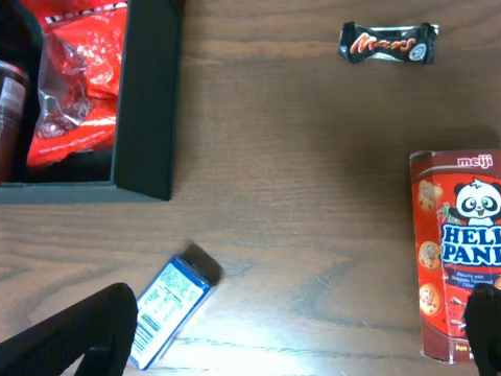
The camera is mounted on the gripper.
- Counting pixel columns from the left edge, does the Hello Panda box at (x=468, y=225) come before the middle column?
- No.
- Reading the photo right to left like a line of Arabic text, do you come to the red bag at (x=84, y=24) before or after the photo's centre?
- After.
- Which vertical edge of the frame is the closest one to the Hello Panda box at (x=468, y=225), left or right?
- Right.
- After spinning the image half a turn, is the red bag at (x=84, y=24) on the right-hand side?
- Yes.
